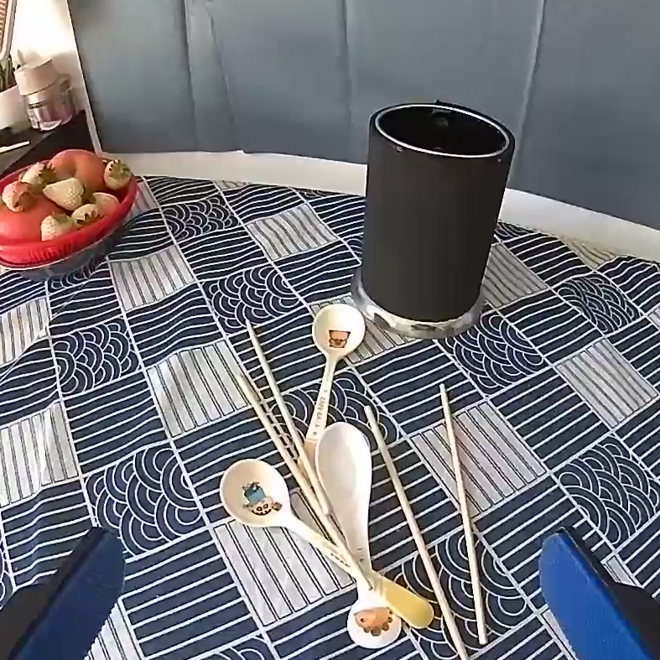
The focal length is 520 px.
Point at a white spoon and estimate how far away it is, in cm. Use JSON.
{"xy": [341, 456], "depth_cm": 32.8}
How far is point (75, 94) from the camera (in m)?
0.59
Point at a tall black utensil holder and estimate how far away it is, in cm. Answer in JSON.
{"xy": [439, 161], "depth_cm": 30.6}
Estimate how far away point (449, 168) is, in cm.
30.9
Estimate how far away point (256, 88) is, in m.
0.55
